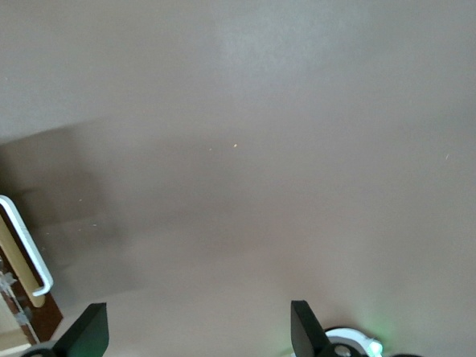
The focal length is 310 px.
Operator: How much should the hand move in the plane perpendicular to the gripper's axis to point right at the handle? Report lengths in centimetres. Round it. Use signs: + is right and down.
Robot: [-29, -1]
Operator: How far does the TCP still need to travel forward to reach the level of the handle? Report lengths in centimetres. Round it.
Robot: 28
